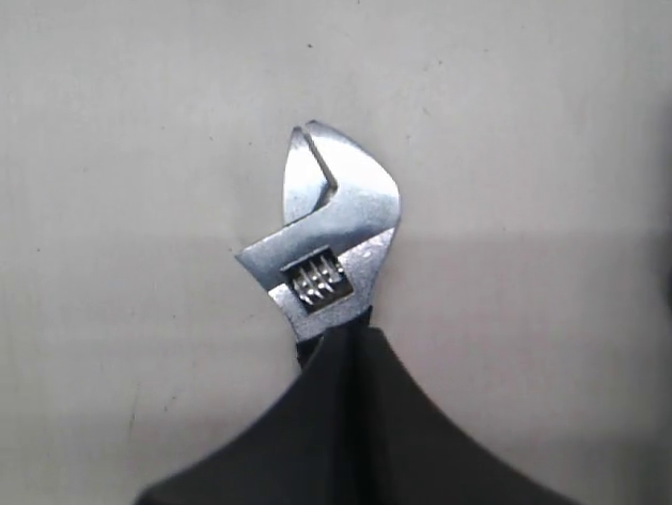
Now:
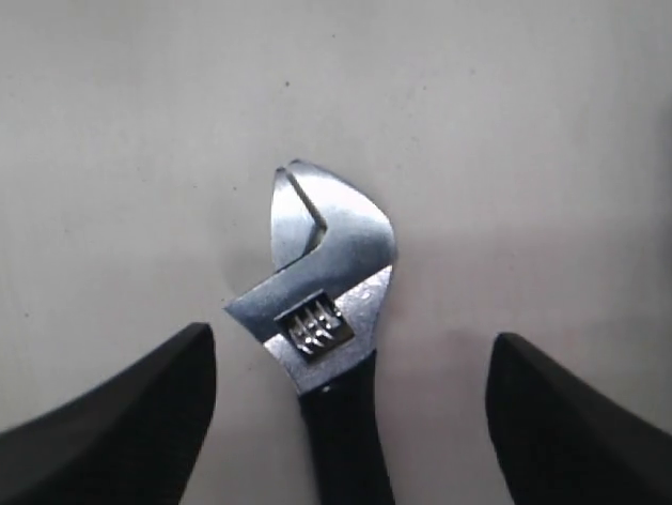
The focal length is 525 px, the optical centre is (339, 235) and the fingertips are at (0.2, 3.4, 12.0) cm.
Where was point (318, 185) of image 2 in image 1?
[333, 147]
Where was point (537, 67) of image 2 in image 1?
[545, 56]
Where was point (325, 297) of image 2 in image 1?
[330, 253]
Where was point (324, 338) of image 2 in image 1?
[325, 291]
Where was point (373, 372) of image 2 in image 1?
[366, 331]
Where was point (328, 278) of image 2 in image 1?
[334, 235]
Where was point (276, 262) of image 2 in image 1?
[286, 217]
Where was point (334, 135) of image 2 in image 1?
[351, 101]
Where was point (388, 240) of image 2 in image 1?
[393, 203]
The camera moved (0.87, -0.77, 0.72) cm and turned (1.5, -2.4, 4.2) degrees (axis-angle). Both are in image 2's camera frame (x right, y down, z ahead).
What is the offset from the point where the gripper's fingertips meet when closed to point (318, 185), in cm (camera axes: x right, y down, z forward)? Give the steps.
In image 1: (333, 147)
Lens distortion: small
Without the rotation = (333, 147) rotated by (-1.5, 2.4, -4.2) degrees = (349, 161)
Disparity in x = 349 - 318 = 31 px
Pixels from centre = 349 - 339 = 10 px
Depth = (focal length · move right - pixels from centre · move ahead) / disparity = (525 · 0.87 - 10 · 0.72) / 31 = (456.75 - 7.2) / 31 = 449.55 / 31 = 14.5 cm
Right of the camera = (x - centre x) · depth / focal length = (318 - 339) · 14.5 / 525 = -0.6 cm
Down from the camera = (y - centre y) · depth / focal length = (185 - 235) · 14.5 / 525 = -1.4 cm
From the fingertips = (right, down, depth) - fingertips = (-0.6, -1.4, 14.5) - (0.2, 3.4, 12.0) = (-0.8, -4.8, 2.5) cm
If I closed now, would that point be between the fingertips? no
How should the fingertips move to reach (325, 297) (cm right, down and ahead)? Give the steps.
In image 1: (330, 253)
Lens distortion: small
Without the rotation = (330, 253) rotated by (-1.5, 2.4, -4.2) degrees = (354, 267)
Disparity in y = 267 - 297 = -30 px
Pixels from centre = 267 - 235 = 32 px
Depth = (focal length · move down - pixels from centre · move ahead) / disparity = (525 · (-0.77) - 32 · 0.72) / (-30) = (-404.25 - 23.04) / (-30) = -427.29 / (-30) = 14.2 cm
Right of the camera = (x - centre x) · depth / focal length = (325 - 339) · 14.2 / 525 = -0.4 cm
Down from the camera = (y - centre y) · depth / focal length = (297 - 235) · 14.2 / 525 = 1.7 cm
From the fingertips = (right, down, depth) - fingertips = (-0.4, 1.7, 14.2) - (0.2, 3.4, 12.0) = (-0.6, -1.7, 2.2) cm
If I closed now, would that point be between the fingertips? no
